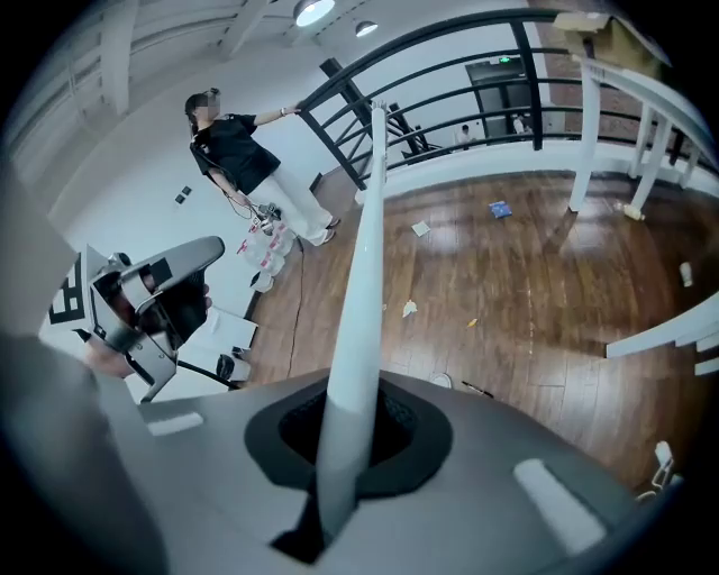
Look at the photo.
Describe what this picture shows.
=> A fisheye view of a room with a wooden floor scattered with small litter, where a person stands by a dark railing and a long pale pole rises from a grey device in the foreground, with a hand-held gripper on the left.
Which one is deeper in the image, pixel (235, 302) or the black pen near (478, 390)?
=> Pixel (235, 302) is farther.
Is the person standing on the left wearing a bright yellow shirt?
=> No, the shirt is black.
